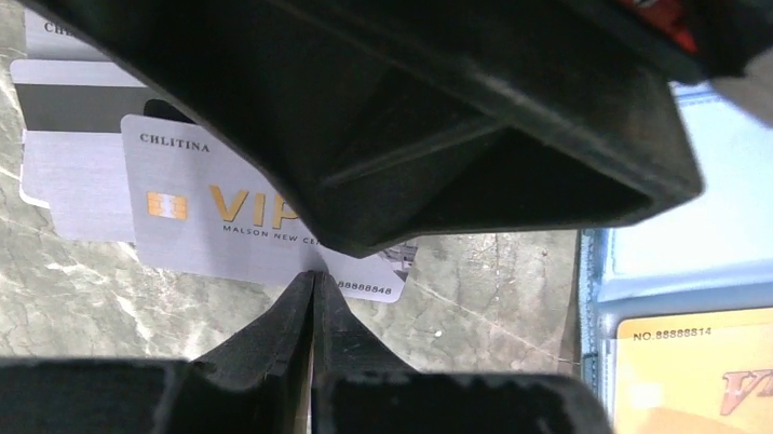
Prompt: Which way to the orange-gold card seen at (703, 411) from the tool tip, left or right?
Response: right

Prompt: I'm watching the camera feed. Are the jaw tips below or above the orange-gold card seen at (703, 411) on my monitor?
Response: above

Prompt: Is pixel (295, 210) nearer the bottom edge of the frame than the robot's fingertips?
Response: no

